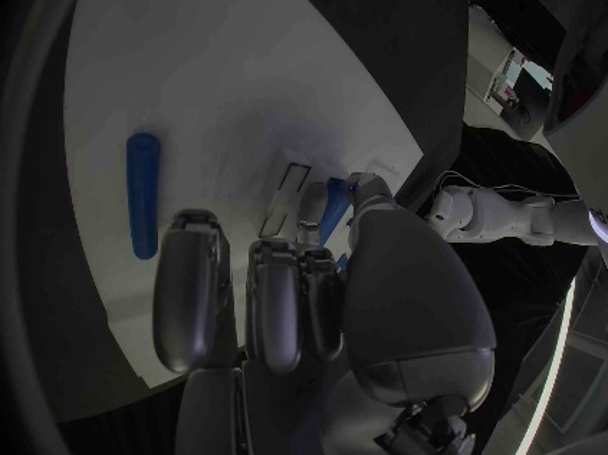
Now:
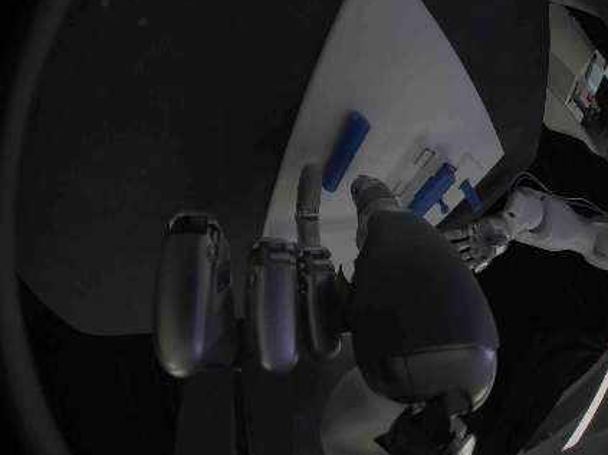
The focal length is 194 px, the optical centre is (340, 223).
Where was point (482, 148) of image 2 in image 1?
[395, 151]
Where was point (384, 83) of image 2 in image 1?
[183, 74]
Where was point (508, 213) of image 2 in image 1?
[435, 216]
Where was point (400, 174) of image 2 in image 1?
[268, 206]
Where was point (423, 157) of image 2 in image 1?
[291, 176]
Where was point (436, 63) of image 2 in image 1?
[281, 25]
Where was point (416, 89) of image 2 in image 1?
[251, 73]
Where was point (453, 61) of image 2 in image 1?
[317, 20]
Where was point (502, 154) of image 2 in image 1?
[421, 155]
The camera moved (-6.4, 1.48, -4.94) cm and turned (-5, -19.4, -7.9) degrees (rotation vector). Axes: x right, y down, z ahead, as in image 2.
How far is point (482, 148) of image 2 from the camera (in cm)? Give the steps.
Same point in image 1: (395, 151)
Lens distortion: too large to triangulate
Estimated depth: about 24.0 cm
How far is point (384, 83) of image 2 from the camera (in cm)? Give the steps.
Same point in image 1: (183, 74)
Lens distortion: too large to triangulate
Estimated depth: about 11.4 cm
